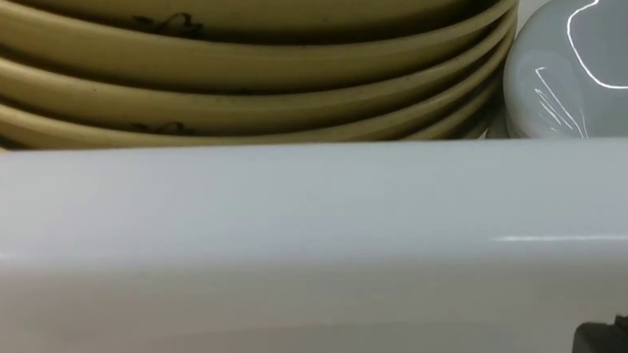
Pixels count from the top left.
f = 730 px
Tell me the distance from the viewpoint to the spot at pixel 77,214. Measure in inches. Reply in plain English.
The depth at the spot at pixel 77,214 is 4.8 inches.
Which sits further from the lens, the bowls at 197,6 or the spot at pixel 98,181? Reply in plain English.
Checking the spot at pixel 98,181 against the bowls at 197,6, the farther from the camera turns out to be the bowls at 197,6.
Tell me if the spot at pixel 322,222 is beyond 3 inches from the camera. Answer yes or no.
yes
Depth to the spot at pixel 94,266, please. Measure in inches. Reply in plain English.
The depth at the spot at pixel 94,266 is 4.6 inches.
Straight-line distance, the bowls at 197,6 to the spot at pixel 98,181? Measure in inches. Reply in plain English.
The vector from the bowls at 197,6 to the spot at pixel 98,181 has a length of 2.3 inches.
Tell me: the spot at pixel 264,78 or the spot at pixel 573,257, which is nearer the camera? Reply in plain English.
Comparing the spot at pixel 264,78 and the spot at pixel 573,257, the smaller distance from the camera belongs to the spot at pixel 573,257.
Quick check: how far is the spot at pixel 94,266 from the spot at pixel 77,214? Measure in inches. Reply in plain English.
From the spot at pixel 94,266 to the spot at pixel 77,214 it is 0.4 inches.
